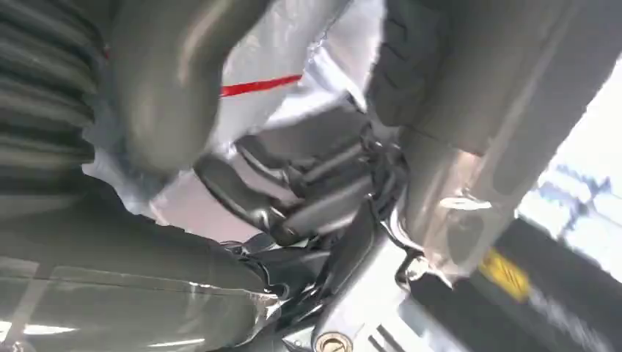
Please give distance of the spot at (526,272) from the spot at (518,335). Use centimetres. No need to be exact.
about 6 centimeters
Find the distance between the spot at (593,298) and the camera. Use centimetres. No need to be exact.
about 25 centimeters
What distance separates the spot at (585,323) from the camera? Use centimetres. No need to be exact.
about 24 centimeters
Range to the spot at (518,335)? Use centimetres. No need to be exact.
about 24 centimeters
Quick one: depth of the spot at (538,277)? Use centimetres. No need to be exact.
about 27 centimeters
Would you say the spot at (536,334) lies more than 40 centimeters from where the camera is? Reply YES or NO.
NO
